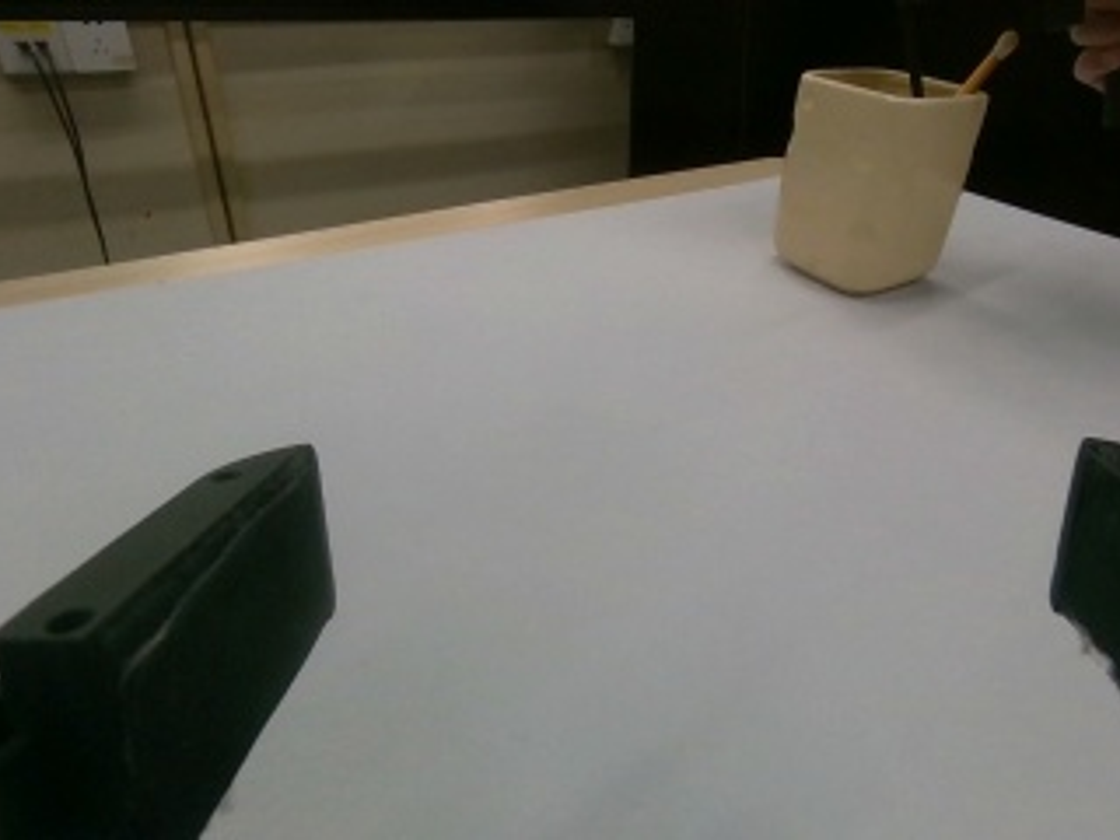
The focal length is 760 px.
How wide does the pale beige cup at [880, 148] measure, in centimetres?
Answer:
About 9.8 cm.
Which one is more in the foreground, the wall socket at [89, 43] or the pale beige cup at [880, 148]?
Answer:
The pale beige cup.
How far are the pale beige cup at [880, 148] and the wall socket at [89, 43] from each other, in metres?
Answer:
About 1.283 m.
